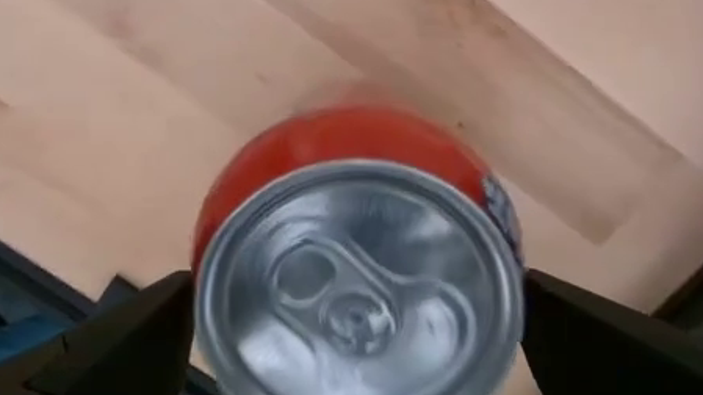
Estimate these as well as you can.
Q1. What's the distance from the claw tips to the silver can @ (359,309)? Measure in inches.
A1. 0.6 inches

